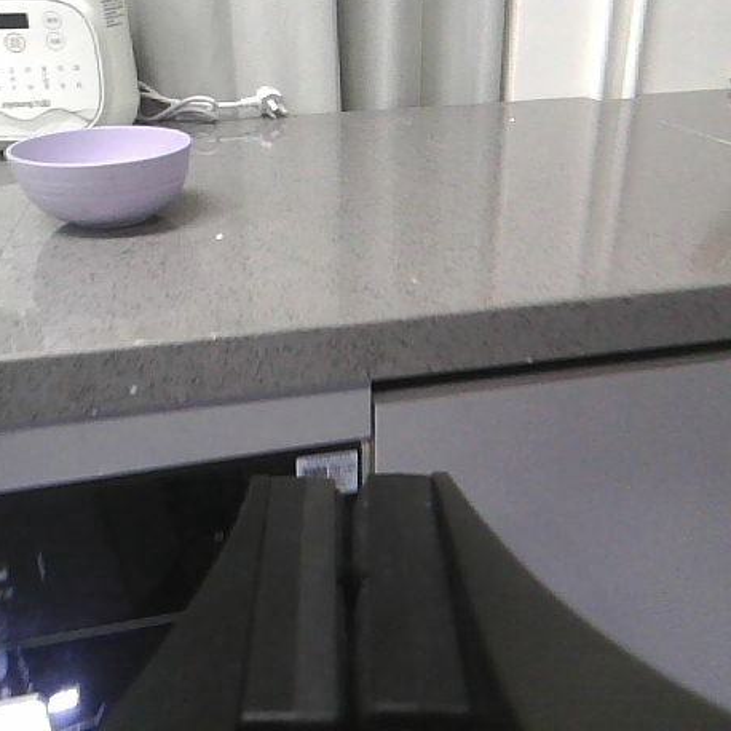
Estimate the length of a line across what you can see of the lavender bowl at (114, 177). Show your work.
Physical span: about 11.7 cm
Edges: (15, 177), (185, 177)
Span in the image = 185 - 15 = 170 px
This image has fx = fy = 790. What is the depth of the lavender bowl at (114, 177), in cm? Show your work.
Distance = focal length * physical span / span in the image = 790 * 11.7 / 170 = 54.4 cm
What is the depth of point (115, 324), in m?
0.440
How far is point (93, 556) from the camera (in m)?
0.480
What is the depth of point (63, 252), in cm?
54.5
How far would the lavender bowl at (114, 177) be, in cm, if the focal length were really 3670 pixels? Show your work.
Distance = focal length * physical span / span in the image = 3670 * 11.7 / 170 = 252.6 cm
